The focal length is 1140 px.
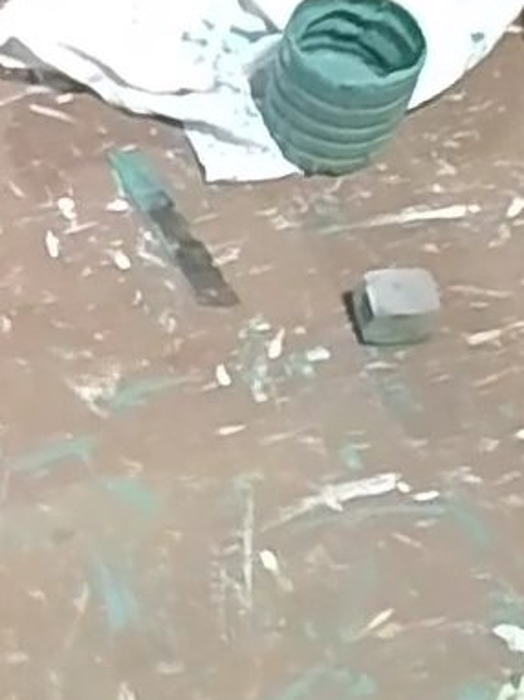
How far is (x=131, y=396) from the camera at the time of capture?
47.9 cm

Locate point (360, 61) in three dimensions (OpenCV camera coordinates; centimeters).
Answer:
(4.7, -13.9, 55.6)

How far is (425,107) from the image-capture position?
0.592m

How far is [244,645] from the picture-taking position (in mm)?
426

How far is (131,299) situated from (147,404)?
5.2 centimetres

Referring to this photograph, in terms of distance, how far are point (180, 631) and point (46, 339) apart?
0.138m

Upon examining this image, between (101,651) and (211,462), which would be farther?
(211,462)

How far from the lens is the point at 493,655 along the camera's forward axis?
1.450ft

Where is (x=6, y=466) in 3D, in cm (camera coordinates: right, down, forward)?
(-10.2, 4.7, 45.0)

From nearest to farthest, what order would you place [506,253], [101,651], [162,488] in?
[101,651] < [162,488] < [506,253]

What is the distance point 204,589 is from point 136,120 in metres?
0.243

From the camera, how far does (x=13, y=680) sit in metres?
0.405

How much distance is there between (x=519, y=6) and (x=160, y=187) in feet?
0.753

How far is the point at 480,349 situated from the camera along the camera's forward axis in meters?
0.518

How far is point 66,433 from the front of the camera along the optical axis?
46.3cm

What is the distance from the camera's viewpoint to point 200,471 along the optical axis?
46.4 cm

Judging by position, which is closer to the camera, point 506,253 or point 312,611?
point 312,611

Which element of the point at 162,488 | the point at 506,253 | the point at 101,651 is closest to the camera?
the point at 101,651

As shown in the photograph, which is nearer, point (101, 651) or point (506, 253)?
point (101, 651)

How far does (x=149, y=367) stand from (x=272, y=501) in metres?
0.078

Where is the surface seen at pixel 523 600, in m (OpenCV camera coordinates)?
(0.099, 0.096, 0.456)

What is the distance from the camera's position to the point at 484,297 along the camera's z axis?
53.2cm

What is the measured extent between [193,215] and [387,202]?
0.311 feet
